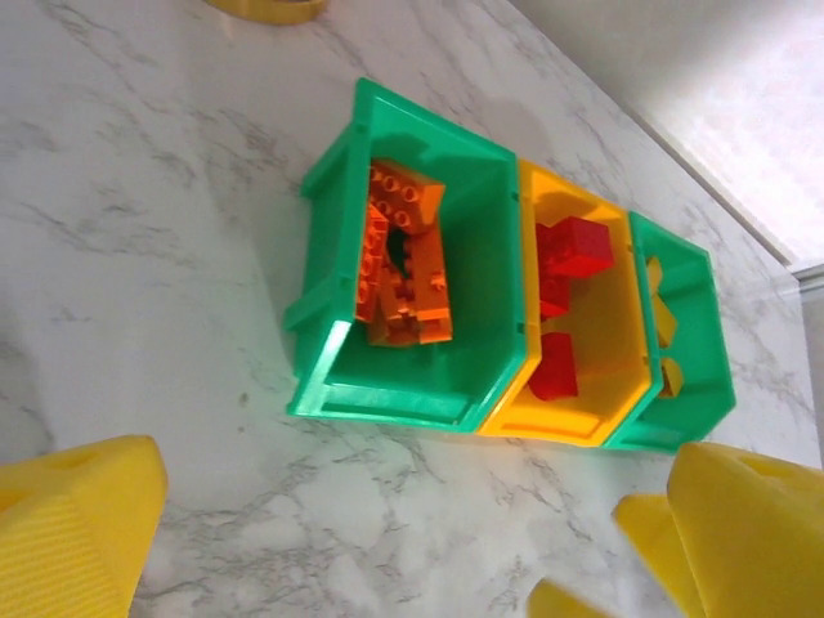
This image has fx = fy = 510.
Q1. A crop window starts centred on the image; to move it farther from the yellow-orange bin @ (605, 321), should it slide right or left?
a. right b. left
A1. b. left

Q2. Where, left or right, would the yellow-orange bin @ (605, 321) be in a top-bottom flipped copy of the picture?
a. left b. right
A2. b. right

